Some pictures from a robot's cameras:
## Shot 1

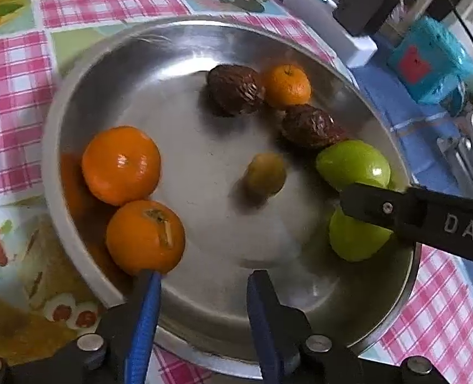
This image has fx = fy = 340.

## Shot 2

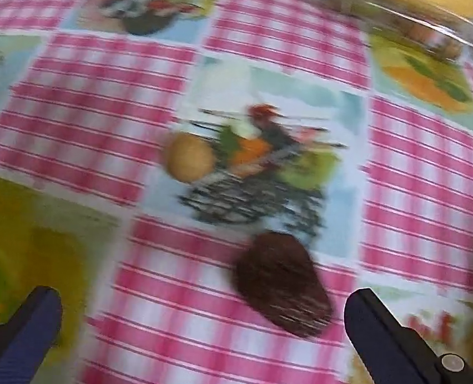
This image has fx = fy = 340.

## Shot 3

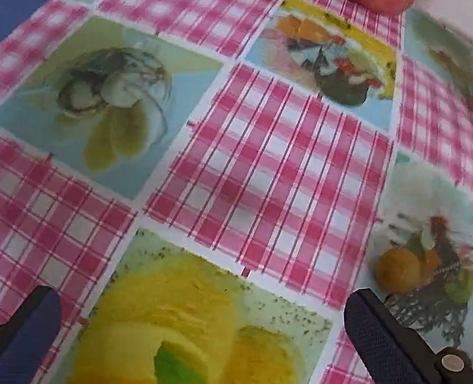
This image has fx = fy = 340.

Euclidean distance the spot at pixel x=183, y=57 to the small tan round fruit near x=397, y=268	7 in
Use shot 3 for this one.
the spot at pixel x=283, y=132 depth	8 in
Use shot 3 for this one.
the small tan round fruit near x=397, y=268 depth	7 in
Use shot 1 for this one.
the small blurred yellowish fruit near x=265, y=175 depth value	8 in
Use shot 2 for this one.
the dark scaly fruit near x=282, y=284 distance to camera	5 in
